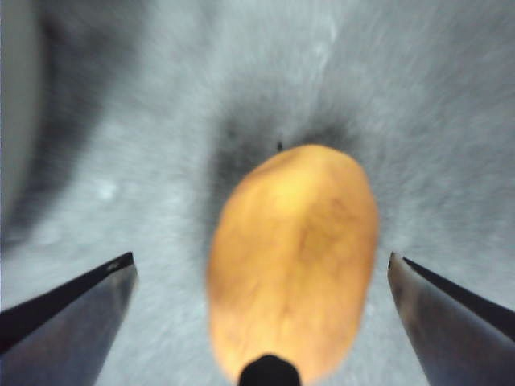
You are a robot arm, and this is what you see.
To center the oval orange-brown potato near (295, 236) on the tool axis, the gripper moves 1 cm to the right and 2 cm up.
